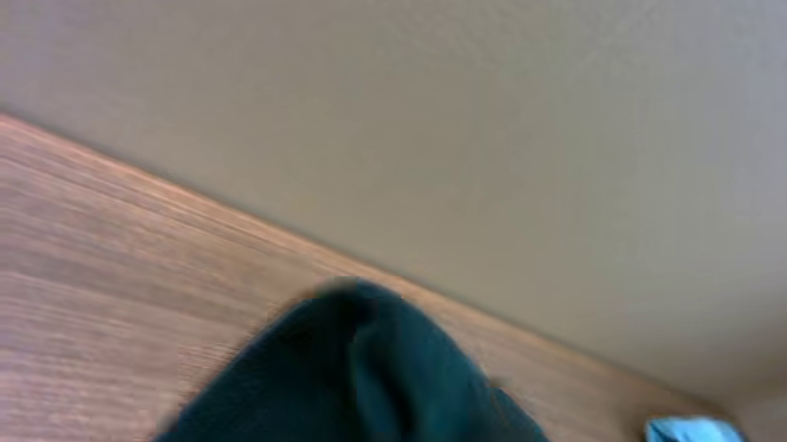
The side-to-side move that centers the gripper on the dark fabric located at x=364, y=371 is 49mm left.
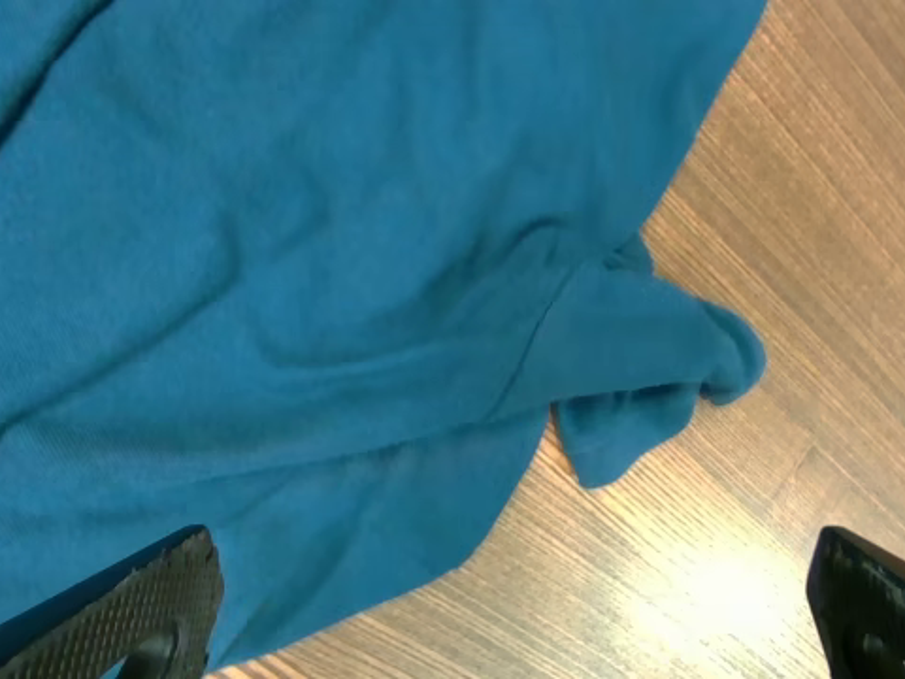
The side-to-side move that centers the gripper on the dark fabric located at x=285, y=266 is 80mm left.
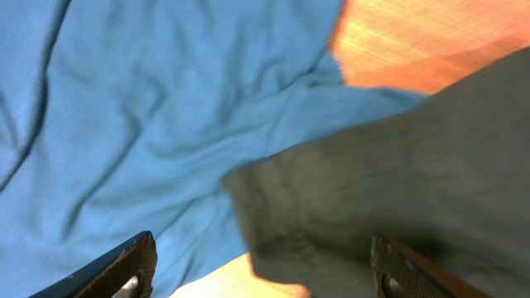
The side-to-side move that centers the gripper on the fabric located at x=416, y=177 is 130mm right.
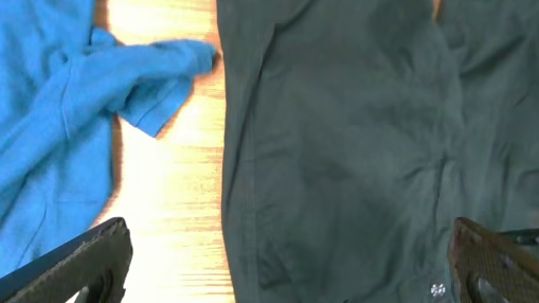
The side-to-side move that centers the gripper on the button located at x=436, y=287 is 168mm right.
